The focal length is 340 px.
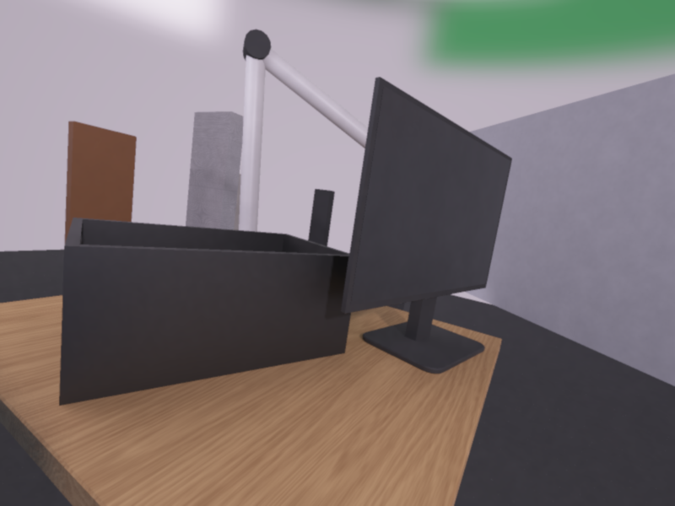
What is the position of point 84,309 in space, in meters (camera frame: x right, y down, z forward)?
(-0.262, 0.059, 0.351)

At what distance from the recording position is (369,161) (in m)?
0.451

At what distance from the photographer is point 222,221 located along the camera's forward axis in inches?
95.67

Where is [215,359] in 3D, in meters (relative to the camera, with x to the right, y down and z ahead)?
(-0.160, 0.140, 0.445)

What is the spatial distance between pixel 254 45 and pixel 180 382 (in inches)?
26.22

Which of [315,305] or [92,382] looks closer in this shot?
[92,382]

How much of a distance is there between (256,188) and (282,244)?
5.77 inches

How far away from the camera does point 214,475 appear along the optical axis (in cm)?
29.5

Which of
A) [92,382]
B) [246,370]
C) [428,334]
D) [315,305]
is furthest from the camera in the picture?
[428,334]

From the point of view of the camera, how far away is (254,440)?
344 mm

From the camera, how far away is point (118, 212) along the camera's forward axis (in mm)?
2048

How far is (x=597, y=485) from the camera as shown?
143.1 centimetres

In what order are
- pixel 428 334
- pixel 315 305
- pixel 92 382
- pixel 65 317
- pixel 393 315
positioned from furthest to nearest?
1. pixel 393 315
2. pixel 428 334
3. pixel 315 305
4. pixel 92 382
5. pixel 65 317

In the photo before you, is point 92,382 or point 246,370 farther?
point 246,370

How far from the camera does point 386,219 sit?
1.641 feet

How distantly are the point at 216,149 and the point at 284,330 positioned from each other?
2.229m

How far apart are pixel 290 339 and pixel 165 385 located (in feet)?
0.565

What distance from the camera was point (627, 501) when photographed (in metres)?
1.364

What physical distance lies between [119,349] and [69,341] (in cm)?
4.7

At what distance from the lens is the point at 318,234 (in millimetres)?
1956

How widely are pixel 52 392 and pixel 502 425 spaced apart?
197.6 centimetres

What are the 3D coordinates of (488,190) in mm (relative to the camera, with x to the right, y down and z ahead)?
(331, -138, 740)
